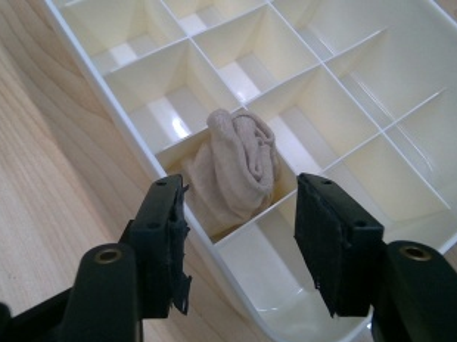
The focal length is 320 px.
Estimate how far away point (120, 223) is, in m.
0.204
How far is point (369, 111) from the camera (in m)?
0.250
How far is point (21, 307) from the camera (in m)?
0.181
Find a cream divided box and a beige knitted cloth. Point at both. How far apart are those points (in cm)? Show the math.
Cream divided box: at (389, 106), depth ~ 24.6 cm
Beige knitted cloth: at (230, 173), depth ~ 15.7 cm
Gap in the image plane ~ 13.8 cm
Depth gap = 24.6 - 15.7 = 8.9 cm
Distance = sqrt(gap in the image plane**2 + depth gap**2) = sqrt(13.8**2 + 8.9**2) = 16.4 cm
